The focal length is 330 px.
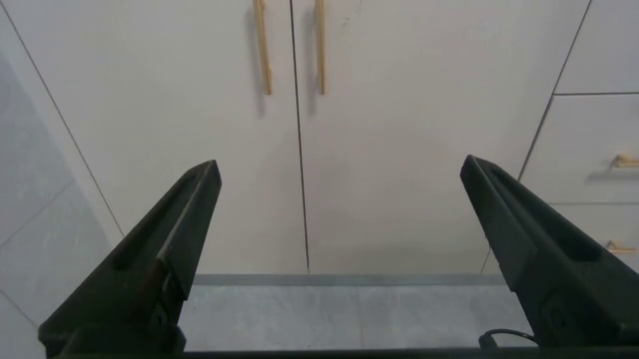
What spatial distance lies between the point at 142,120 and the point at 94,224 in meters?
0.25

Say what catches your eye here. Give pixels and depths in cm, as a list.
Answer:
- cupboard doors (419, 150): 51.5 cm

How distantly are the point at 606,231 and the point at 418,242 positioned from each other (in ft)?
1.17

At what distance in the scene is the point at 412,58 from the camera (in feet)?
1.41

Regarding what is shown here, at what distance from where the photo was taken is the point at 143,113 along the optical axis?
1.577ft

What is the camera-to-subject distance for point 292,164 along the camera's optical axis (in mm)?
533

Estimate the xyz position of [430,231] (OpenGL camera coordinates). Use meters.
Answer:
(0.214, -0.096, -0.623)

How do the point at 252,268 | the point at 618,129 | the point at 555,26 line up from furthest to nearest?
the point at 252,268
the point at 618,129
the point at 555,26

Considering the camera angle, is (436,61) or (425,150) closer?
(436,61)

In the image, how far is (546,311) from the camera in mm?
79

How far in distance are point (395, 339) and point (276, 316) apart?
26.1cm

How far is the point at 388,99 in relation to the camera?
46.5 cm

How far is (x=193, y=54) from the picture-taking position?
430mm

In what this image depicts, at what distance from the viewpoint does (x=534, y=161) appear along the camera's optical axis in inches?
20.65

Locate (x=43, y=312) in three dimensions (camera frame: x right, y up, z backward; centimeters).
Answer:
(-43.5, -20.7, -50.5)

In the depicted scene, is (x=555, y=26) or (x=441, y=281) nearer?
(x=555, y=26)

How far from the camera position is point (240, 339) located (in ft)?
2.26

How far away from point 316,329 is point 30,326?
489 millimetres
